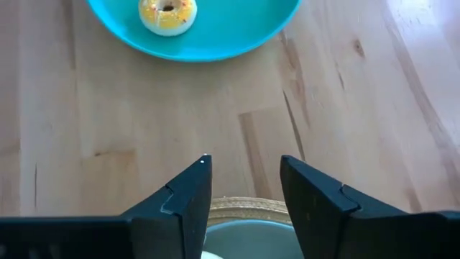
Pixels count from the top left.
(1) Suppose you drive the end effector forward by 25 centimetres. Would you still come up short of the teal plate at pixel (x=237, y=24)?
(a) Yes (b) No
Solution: b
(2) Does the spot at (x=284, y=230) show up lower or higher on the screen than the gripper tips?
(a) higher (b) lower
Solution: b
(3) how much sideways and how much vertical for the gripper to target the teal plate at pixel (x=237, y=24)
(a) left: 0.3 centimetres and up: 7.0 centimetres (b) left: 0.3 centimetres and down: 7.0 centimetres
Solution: a
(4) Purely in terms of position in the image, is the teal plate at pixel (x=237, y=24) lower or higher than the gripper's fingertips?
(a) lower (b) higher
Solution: b
